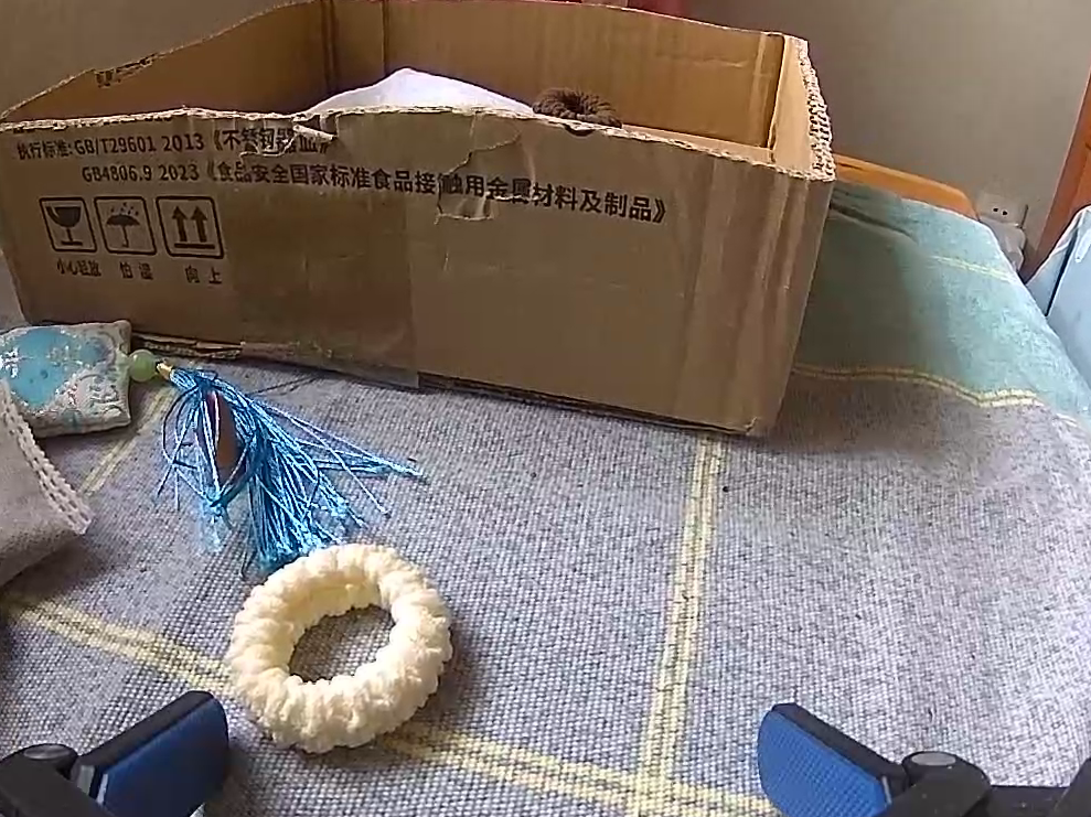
Input: Would the blue tassel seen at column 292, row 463 be on the left or right hand side of a person looking over the camera's shoulder?
Output: left
Input: In which direction, right or left, would the cream scrunchie travel across the frame if it were taken away from the middle?
Output: left
